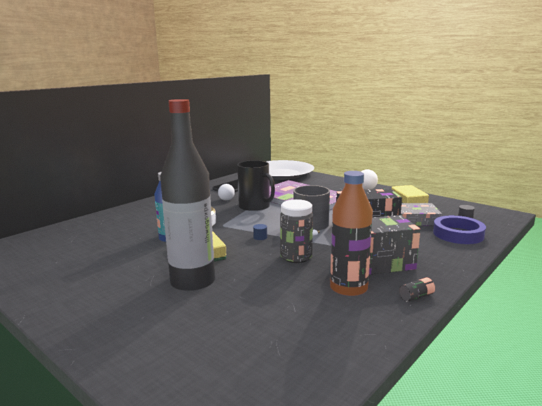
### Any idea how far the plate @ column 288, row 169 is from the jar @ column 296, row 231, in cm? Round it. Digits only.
69

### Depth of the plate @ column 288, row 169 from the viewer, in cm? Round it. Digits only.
146

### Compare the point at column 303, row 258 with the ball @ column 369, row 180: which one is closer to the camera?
point at column 303, row 258

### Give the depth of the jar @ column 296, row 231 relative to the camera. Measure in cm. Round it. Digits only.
80

